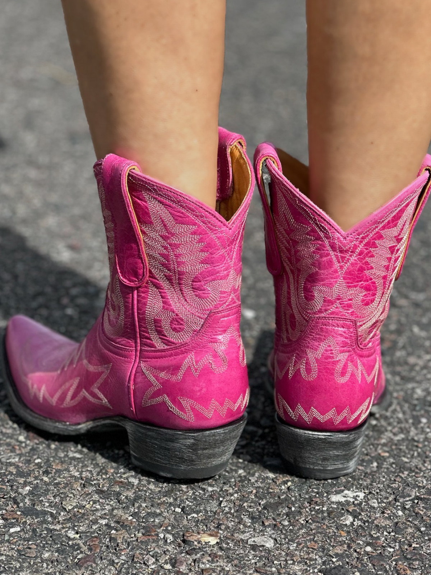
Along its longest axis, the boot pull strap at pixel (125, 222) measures 8.6 cm.
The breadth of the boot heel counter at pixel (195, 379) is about 8.5 cm.
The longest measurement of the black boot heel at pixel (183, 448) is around 7.1 cm.
